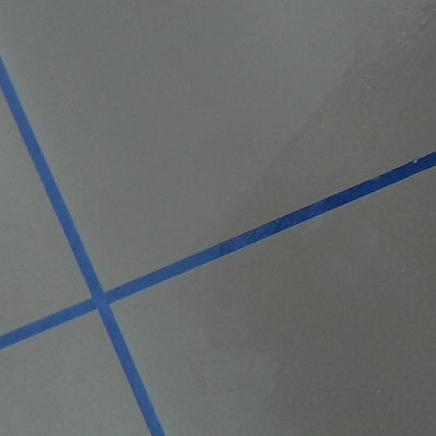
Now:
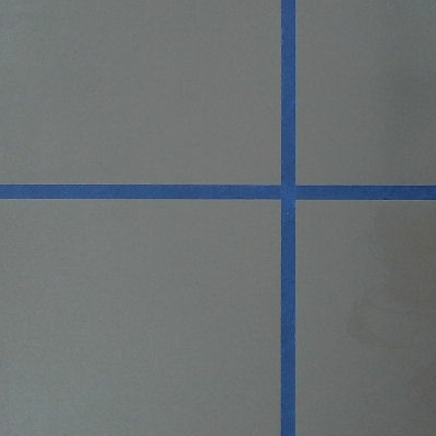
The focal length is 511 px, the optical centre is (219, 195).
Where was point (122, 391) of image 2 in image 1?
out of view
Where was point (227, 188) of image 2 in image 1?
[51, 317]
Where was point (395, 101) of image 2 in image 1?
[155, 191]
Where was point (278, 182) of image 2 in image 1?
[89, 296]
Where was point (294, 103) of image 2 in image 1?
[75, 226]
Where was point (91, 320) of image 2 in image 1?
out of view
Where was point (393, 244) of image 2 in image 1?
[202, 306]
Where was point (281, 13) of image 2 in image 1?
[33, 158]
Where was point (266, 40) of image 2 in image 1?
[30, 185]
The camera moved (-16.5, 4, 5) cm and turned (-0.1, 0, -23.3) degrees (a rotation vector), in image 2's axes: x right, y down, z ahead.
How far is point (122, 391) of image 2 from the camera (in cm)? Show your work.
In image 1: out of view, so can't triangulate
Estimated depth ≈ 35.3 cm
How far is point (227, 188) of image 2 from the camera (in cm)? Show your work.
In image 1: (51, 317)
Lens distortion: small
With the camera's turn undone = (51, 317) rotated by (0.1, 0, 23.3) degrees = (17, 240)
Shift in x = 17 − 227 = -210 px
Pixels from centre = 17 − 219 = -202 px
Depth = (focal length × move right − pixels from centre × move ahead) ÷ shift = (511 × (-16.5) − (-202) × 5) ÷ (-210) = (-8431.5 − (-1010)) ÷ (-210) = -7421.5 ÷ (-210) = 35.3 cm
